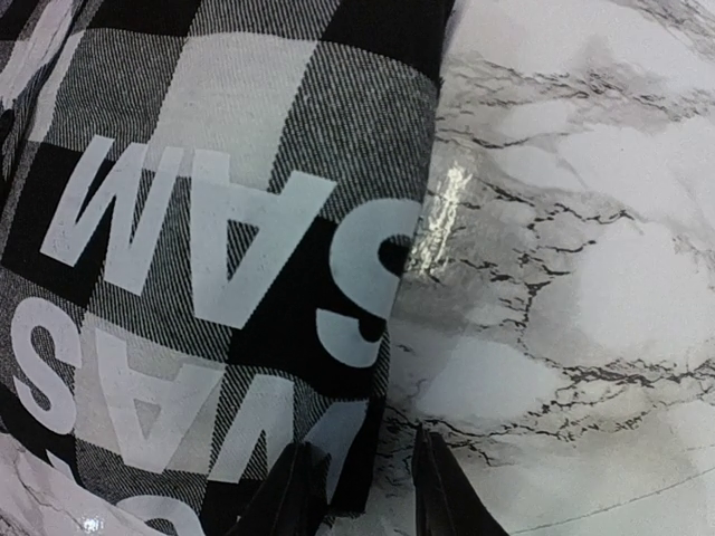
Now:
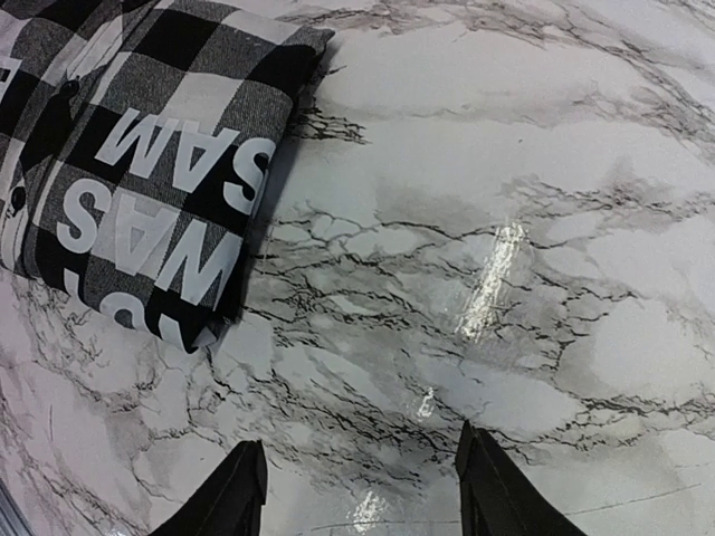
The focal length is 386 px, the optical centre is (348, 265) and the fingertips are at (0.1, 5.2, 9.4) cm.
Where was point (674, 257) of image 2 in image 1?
[676, 167]
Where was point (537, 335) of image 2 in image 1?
[493, 275]
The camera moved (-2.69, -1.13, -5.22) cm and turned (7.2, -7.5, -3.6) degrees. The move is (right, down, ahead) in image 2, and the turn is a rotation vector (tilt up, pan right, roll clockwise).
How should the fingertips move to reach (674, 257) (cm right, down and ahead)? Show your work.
Same point in image 1: (676, 167)
Lens distortion: too large to triangulate
Depth ≈ 13.5 cm
Right of the camera ≈ 15.2 cm
Down from the camera ≈ -0.4 cm
From the fingertips = (right, down, depth) − fingertips = (15.2, -0.4, 13.5) − (0.1, 5.2, 9.4) = (15.1, -5.6, 4.1) cm
Is that point where the fingertips would close? no
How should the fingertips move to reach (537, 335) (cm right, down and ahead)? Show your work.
Same point in image 1: (493, 275)
Lens distortion: too large to triangulate
Depth ≈ 14.7 cm
Right of the camera ≈ 8.0 cm
Down from the camera ≈ 3.0 cm
From the fingertips = (right, down, depth) − fingertips = (8.0, 3.0, 14.7) − (0.1, 5.2, 9.4) = (7.9, -2.2, 5.3) cm
Is that point where the fingertips would close? no
